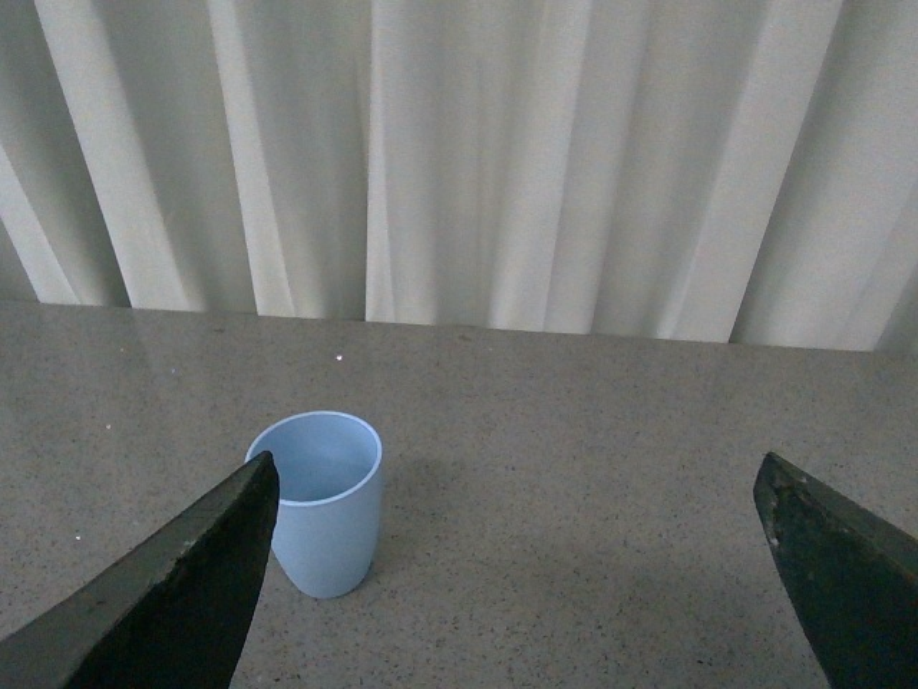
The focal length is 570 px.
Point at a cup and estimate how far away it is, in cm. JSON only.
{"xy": [326, 452], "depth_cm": 38.3}
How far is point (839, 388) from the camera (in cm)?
60.3
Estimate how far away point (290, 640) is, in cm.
34.9
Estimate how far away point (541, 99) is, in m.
0.527
